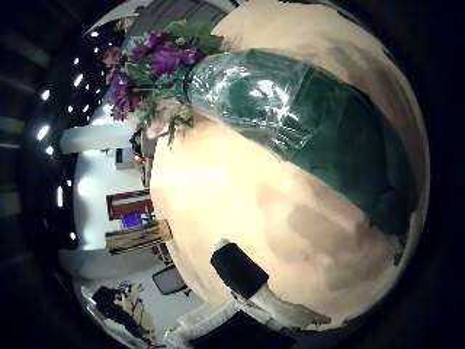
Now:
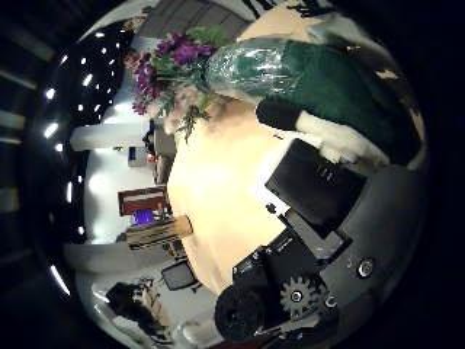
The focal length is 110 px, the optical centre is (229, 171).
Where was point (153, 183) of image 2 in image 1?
[141, 186]
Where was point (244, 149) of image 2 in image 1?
[206, 147]
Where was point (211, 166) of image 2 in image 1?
[179, 168]
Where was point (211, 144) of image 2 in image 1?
[179, 144]
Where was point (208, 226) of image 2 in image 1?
[182, 231]
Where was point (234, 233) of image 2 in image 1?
[204, 241]
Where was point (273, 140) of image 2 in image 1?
[233, 135]
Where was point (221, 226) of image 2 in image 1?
[192, 232]
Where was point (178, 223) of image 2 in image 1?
[159, 226]
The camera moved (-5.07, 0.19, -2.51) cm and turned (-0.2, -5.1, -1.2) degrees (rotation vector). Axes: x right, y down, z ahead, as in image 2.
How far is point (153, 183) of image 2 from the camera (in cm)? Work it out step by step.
Same point in image 1: (141, 186)
Lens distortion: too large to triangulate
Depth: about 369.2 cm
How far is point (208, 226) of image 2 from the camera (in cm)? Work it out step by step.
Same point in image 1: (182, 231)
Lens distortion: too large to triangulate
Depth: about 33.4 cm
